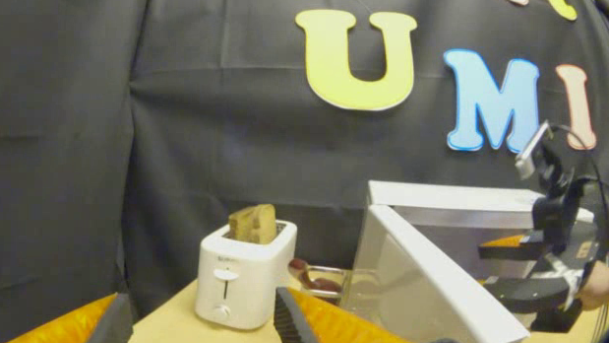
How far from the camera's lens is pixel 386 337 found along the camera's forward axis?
0.103 m

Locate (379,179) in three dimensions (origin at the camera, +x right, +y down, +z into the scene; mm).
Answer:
(201, 26, 824)

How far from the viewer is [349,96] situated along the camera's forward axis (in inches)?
31.96

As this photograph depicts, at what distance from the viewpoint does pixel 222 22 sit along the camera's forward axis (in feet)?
2.672

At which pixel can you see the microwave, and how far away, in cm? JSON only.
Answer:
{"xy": [446, 208], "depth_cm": 44.2}

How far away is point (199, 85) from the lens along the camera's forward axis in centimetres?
80.7

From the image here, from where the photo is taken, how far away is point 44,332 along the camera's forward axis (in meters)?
0.072

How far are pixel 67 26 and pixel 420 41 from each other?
3.117 ft

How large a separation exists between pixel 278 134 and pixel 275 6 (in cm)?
43.9

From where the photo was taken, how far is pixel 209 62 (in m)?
0.808

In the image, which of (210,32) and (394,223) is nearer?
(394,223)

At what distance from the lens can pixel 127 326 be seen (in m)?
0.114

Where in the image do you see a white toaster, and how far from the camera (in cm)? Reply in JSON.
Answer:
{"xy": [245, 272], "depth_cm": 45.6}

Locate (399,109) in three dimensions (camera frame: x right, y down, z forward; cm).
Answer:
(26.5, -17.7, 80.9)

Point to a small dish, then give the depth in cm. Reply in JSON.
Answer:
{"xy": [318, 279], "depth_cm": 51.5}

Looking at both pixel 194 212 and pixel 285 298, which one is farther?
pixel 194 212

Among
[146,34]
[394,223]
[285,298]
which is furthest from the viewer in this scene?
[146,34]

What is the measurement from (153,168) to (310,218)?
45.7 centimetres

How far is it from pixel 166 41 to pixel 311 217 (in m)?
0.710

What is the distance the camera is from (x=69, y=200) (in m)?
0.579
